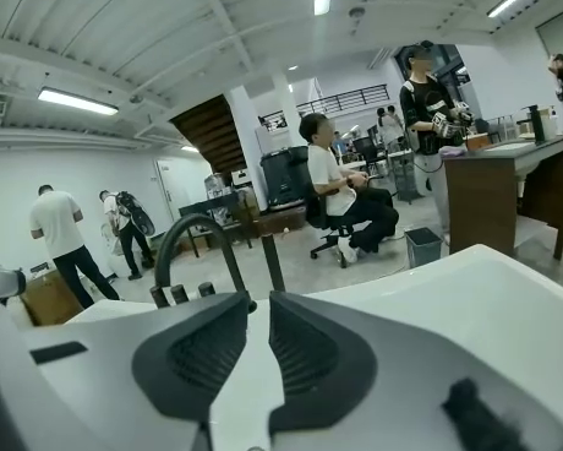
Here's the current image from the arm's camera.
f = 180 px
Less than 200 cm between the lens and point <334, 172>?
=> Yes
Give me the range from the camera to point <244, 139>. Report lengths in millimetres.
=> Roughly 3089 mm
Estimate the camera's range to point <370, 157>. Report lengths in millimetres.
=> Roughly 3957 mm
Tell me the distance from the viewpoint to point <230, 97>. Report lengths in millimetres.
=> Roughly 2955 mm
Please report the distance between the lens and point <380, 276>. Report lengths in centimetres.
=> Roughly 139.3 cm
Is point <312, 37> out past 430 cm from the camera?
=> No
